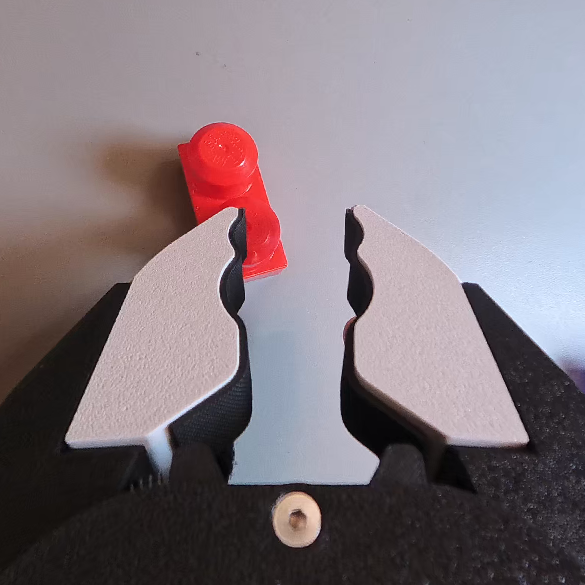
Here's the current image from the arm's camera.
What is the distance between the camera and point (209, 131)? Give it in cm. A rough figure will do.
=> 15 cm
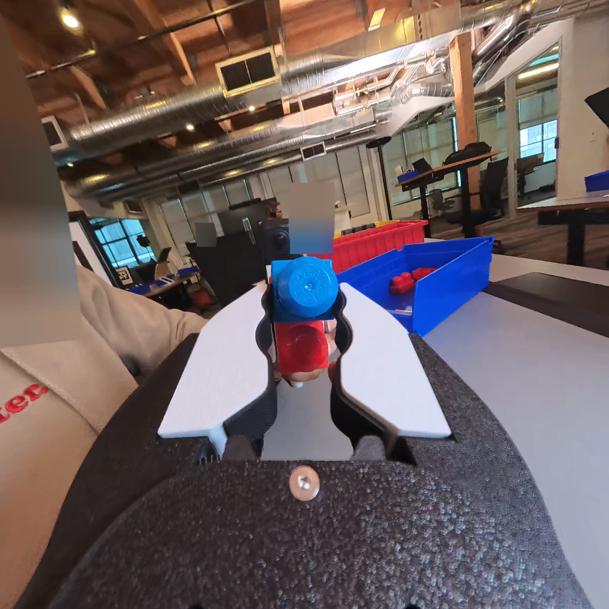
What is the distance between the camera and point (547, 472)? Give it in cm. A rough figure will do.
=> 19 cm
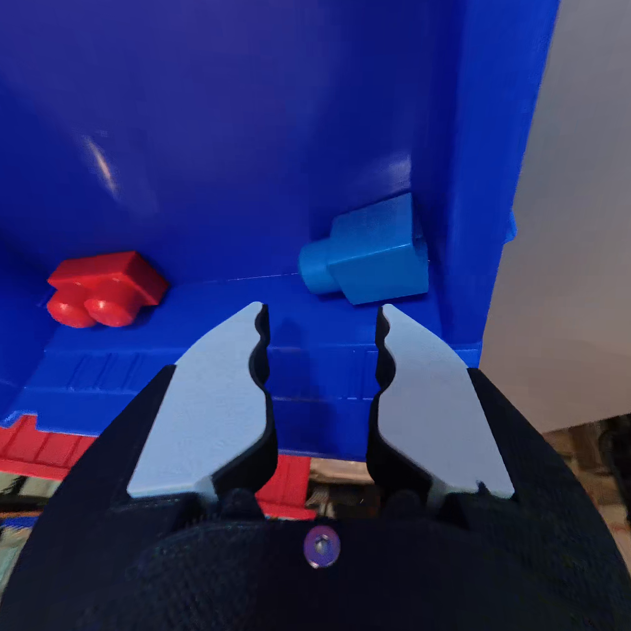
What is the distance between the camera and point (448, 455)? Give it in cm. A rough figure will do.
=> 7 cm
